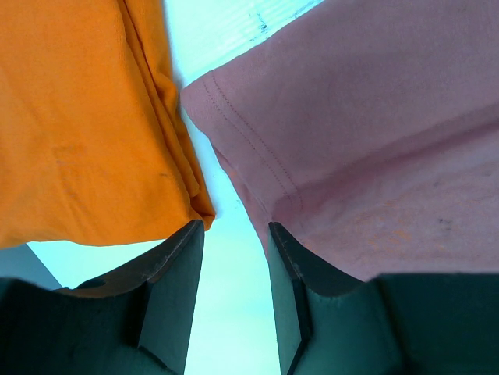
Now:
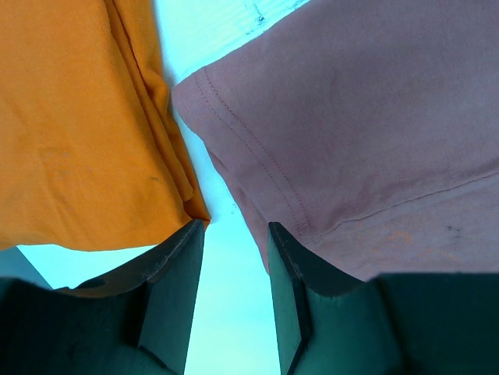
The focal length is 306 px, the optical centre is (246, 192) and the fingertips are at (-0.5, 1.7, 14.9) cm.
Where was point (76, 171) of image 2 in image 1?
[88, 169]
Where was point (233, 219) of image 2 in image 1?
[237, 214]
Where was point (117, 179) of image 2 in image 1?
[128, 176]
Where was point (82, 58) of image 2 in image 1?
[98, 63]
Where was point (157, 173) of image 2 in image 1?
[167, 170]
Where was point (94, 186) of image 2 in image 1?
[106, 183]
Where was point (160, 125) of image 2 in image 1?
[169, 124]
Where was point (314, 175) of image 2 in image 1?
[313, 171]
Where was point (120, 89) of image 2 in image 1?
[133, 91]
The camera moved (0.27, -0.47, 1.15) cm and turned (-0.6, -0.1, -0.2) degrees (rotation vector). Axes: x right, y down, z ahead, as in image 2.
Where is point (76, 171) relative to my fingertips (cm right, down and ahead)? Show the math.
Match in image 1: (88, 169)
Lens distortion: small
Without the rotation = (88, 169) rotated by (0.6, 0.1, 0.2) degrees = (89, 165)
Shift in x = 89 − 76 = 13 px
Pixels from centre = 89 − 246 = -157 px
Depth = (focal length × move right − pixels from centre × move ahead) / shift = (306 × 0.27 − (-157) × 1.15) / 13 = (82.62 − (-180.55)) / 13 = 263.17 / 13 = 20.2 cm
Right of the camera ≈ -11.4 cm
Down from the camera ≈ -1.4 cm
From the fingertips = (right, down, depth) − fingertips = (-11.4, -1.4, 20.2) − (-0.5, 1.7, 14.9) = (-10.9, -3.1, 5.3) cm
Is that point where the fingertips would close? no
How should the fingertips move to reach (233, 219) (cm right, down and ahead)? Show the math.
Match in image 1: (237, 214)
Lens distortion: small
Without the rotation = (237, 214) rotated by (0.6, 0.1, 0.2) degrees = (237, 211)
Shift in y = 211 − 219 = -8 px, too small to triangulate
Depth by eye ≈ 20.4 cm
Right of the camera = (x − centre x) × depth / focal length = (233 − 246) × 20.4 / 306 = -0.9 cm
Down from the camera = (y − centre y) × depth / focal length = (219 − 192) × 20.4 / 306 = 1.8 cm
From the fingertips = (right, down, depth) − fingertips = (-0.9, 1.8, 20.4) − (-0.5, 1.7, 14.9) = (-0.4, 0.1, 5.5) cm
Is that point where the fingertips would close? no
